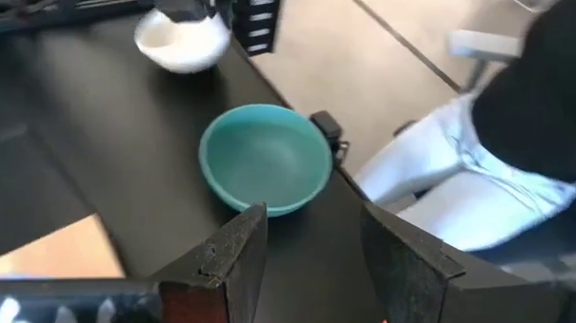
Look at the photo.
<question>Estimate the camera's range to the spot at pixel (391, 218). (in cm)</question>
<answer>9.0 centimeters</answer>
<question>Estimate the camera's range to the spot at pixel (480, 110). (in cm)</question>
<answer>74.2 centimeters</answer>
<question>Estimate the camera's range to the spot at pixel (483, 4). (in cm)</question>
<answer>267.7 centimeters</answer>
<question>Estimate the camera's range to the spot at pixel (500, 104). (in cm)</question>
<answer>68.5 centimeters</answer>
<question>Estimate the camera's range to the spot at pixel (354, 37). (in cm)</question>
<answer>204.2 centimeters</answer>
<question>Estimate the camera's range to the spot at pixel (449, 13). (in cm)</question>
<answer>248.7 centimeters</answer>
